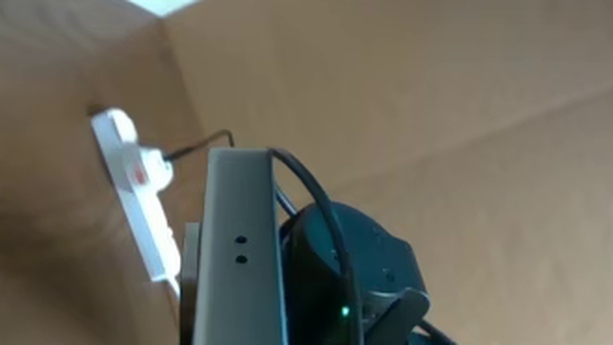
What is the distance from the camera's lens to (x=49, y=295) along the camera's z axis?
0.50m

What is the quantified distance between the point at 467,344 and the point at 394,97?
44.2 centimetres

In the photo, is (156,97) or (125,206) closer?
(125,206)

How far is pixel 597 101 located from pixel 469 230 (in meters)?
0.29

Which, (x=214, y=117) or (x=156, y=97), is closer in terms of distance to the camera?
(x=156, y=97)

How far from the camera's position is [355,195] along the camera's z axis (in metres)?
1.08

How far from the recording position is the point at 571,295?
1036 millimetres

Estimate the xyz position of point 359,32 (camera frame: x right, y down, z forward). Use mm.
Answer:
(89, -243, 1061)

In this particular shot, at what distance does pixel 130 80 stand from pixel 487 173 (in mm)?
599

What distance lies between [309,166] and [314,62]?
0.18 metres

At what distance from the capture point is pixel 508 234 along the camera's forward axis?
1044 millimetres

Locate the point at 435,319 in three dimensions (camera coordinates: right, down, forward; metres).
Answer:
(0.220, 0.256, 1.072)

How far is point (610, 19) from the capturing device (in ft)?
3.24

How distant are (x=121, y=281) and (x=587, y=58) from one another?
31.33 inches

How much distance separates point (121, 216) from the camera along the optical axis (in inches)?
27.09

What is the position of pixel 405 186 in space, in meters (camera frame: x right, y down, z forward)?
(0.168, 0.024, 1.065)

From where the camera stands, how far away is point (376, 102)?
1.06 meters

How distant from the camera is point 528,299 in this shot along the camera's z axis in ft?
3.43

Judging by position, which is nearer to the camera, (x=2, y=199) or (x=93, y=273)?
(x=2, y=199)

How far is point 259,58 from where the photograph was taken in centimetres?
110.1

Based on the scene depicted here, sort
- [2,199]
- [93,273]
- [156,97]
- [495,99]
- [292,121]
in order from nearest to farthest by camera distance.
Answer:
[2,199], [93,273], [156,97], [495,99], [292,121]

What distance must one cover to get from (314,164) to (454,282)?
1.031ft

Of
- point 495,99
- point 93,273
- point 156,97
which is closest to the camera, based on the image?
point 93,273
